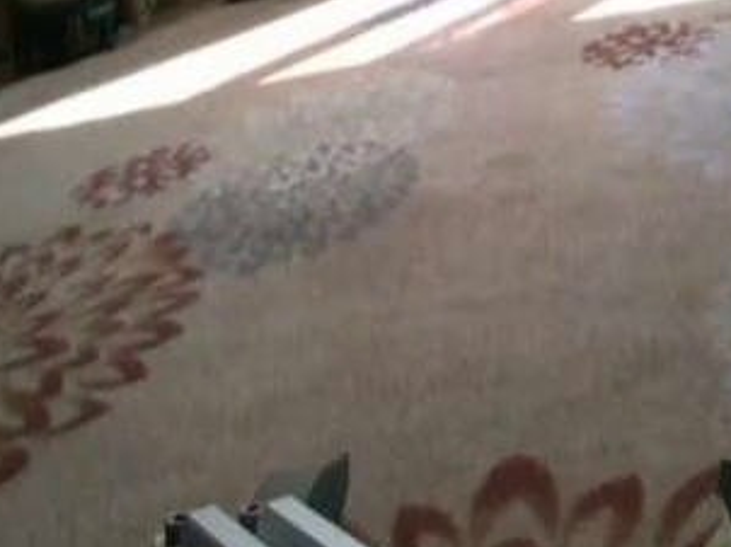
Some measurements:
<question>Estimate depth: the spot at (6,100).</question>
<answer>79.5 inches.</answer>
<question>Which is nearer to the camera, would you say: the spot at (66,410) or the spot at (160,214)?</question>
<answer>The spot at (66,410).</answer>
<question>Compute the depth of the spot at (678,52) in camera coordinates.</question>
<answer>43.8 inches.</answer>
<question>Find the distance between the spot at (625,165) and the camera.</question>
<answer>33.2 inches.</answer>
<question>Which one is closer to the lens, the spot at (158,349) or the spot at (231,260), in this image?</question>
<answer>The spot at (158,349).</answer>
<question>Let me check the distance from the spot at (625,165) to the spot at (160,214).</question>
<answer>23.9 inches.</answer>
